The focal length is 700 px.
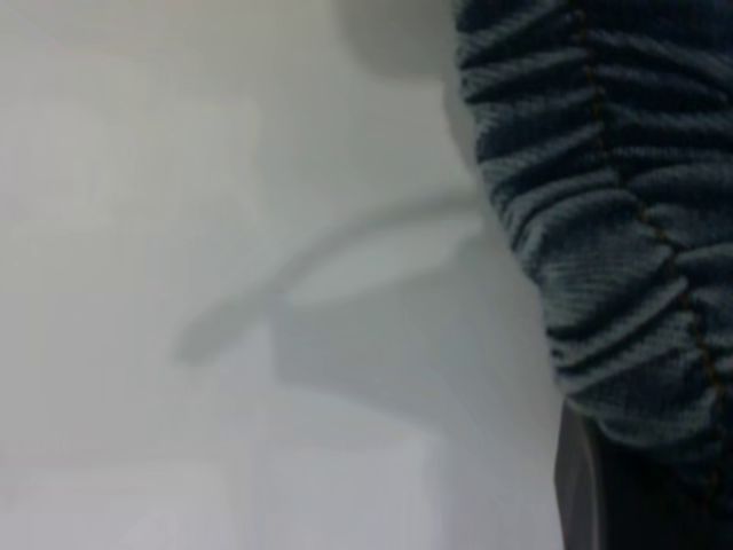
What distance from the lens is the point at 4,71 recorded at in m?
0.144

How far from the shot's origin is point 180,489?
158mm

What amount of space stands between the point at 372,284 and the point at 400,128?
0.033 meters

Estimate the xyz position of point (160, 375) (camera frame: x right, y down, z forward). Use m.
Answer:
(-0.047, 0.020, 0.154)

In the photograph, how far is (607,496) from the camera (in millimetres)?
93

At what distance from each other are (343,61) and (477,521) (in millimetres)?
102

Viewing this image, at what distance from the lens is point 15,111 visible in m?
0.146

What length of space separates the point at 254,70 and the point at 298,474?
0.087m

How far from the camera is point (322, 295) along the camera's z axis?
0.148 meters

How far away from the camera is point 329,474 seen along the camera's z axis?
155 mm

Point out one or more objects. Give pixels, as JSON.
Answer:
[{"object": "bunched elastic waistband", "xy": [608, 205]}]

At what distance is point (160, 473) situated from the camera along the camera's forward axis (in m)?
0.158

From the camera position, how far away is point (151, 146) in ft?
0.476

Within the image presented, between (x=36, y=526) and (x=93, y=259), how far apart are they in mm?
64

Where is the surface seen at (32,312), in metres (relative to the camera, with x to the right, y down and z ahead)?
(-0.074, 0.006, 0.153)
